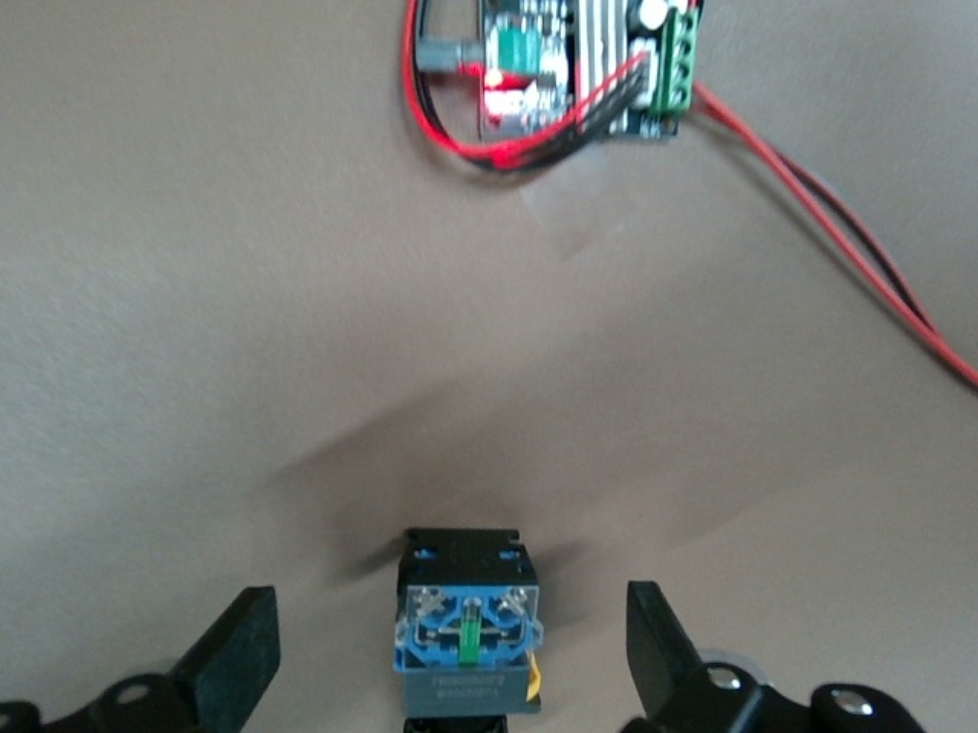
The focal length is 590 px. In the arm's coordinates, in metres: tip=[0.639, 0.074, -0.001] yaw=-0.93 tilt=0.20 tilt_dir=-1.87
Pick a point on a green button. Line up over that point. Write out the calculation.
Green button: pixel (466, 640)
Where the gripper would land: (456, 596)
Gap right in the image ≈ 0.002 m
Gap up in the image ≈ 0.000 m
Image right, in the arm's axes = (cos(yaw), sin(yaw)) = (cos(-0.93), sin(-0.93)) = (0.598, -0.802)
Image up, in the arm's axes = (-sin(yaw), cos(yaw)) = (0.802, 0.598)
Move = gap right * image right + gap up * image up = 0.002 * (0.598, -0.802) + 0.000 * (0.802, 0.598) = (0.001, -0.002) m
Target = tip + move = (0.639, 0.074) + (0.001, -0.002) = (0.640, 0.072) m
Length of the move = sqrt(0.001^2 + (-0.002)^2) = 0.002 m
Lined up before the move (within 0.02 m)? 0.002 < 0.02, so yes
